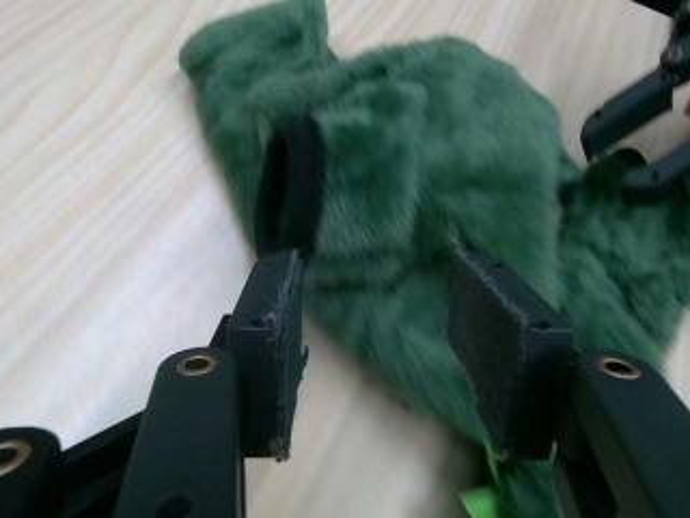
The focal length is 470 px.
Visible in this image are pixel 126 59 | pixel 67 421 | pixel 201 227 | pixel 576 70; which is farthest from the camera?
pixel 576 70

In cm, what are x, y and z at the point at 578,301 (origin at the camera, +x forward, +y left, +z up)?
(18.5, -9.2, -1.7)

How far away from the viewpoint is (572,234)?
0.665ft

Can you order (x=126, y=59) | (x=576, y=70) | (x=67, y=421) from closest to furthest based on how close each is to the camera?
(x=67, y=421), (x=126, y=59), (x=576, y=70)

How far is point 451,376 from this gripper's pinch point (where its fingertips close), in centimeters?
5.9

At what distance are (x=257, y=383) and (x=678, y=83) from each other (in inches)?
8.76

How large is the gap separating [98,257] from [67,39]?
129mm

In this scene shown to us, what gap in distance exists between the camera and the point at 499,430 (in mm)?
79

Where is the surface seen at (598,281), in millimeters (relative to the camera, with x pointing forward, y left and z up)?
(188, -101, -9)

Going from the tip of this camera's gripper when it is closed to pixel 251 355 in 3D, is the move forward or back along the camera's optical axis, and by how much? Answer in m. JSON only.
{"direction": "back", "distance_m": 0.040}

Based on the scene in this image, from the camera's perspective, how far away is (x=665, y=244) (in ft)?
0.656

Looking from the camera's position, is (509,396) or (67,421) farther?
(67,421)

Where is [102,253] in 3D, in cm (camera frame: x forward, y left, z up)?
(18.0, 9.5, 0.2)

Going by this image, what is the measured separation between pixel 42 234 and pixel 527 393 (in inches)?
7.22

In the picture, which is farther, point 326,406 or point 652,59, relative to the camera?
point 652,59

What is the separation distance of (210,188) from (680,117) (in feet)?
0.912

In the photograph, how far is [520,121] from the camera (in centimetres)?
16.6

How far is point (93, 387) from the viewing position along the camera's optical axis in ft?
0.513

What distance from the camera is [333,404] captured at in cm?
16.8

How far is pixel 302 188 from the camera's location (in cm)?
15.1

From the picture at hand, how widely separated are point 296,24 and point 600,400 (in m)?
0.228

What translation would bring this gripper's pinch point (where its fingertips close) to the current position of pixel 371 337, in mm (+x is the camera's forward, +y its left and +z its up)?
(51, -2, -20)

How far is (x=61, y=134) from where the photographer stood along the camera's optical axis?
203mm

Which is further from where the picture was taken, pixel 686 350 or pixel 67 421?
pixel 686 350

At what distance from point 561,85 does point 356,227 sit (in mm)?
196

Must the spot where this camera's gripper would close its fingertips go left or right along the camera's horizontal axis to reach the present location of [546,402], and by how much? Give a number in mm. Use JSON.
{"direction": "right", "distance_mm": 25}

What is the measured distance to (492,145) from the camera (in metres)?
0.161
